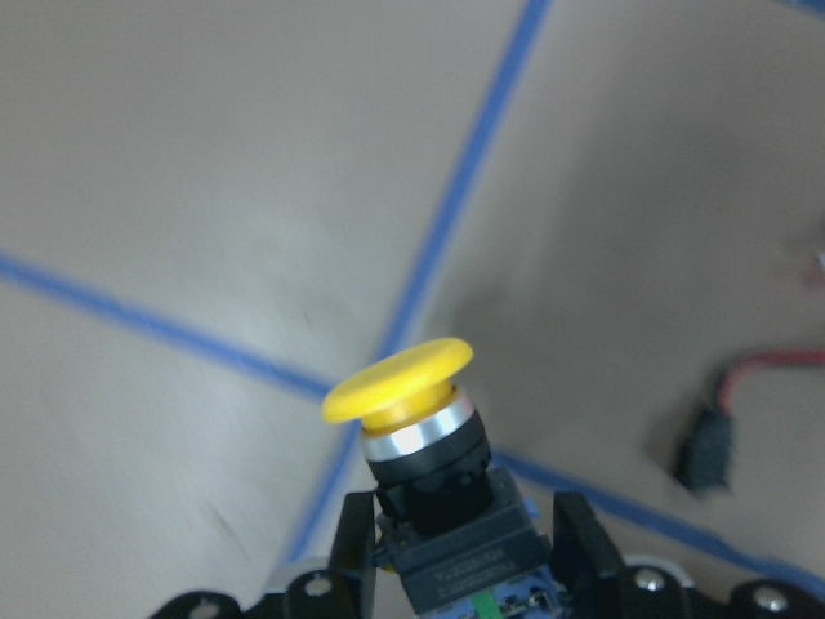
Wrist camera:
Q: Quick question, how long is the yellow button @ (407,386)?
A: 3.7 cm
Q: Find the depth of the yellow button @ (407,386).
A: 13.3 cm
